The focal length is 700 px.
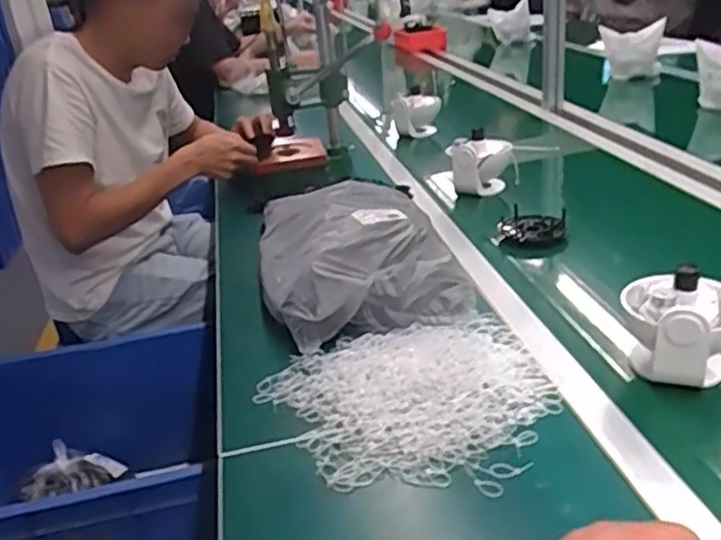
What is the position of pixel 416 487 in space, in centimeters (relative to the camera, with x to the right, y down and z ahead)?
(5.0, 19.1, 61.7)

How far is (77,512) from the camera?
2.987 ft

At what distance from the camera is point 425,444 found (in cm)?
65.5

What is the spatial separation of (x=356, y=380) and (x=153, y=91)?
0.972 meters

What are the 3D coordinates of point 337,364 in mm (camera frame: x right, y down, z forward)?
(-26, 106, 788)

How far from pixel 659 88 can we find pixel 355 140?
1026 millimetres

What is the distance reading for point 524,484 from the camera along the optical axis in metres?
0.605

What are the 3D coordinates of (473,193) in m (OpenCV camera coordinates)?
(0.204, -0.139, 1.266)

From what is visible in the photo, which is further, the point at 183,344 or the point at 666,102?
the point at 666,102

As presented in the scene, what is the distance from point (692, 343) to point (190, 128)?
127.6cm

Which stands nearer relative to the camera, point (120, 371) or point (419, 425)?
point (419, 425)

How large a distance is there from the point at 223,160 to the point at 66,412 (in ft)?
1.797

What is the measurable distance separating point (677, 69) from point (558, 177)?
2.034 ft

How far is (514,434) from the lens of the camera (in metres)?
0.660

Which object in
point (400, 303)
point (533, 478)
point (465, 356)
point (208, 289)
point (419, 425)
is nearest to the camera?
point (533, 478)

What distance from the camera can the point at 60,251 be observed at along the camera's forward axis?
1336mm

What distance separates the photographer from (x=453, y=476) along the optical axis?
622 millimetres

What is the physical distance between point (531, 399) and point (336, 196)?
1.529 ft

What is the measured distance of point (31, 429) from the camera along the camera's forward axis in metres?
1.287

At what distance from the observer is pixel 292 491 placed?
62.5 centimetres

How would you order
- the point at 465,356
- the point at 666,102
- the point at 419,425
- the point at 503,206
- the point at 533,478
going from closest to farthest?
the point at 533,478, the point at 419,425, the point at 465,356, the point at 503,206, the point at 666,102

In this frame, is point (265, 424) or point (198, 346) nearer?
point (265, 424)

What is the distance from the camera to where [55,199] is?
4.076 ft
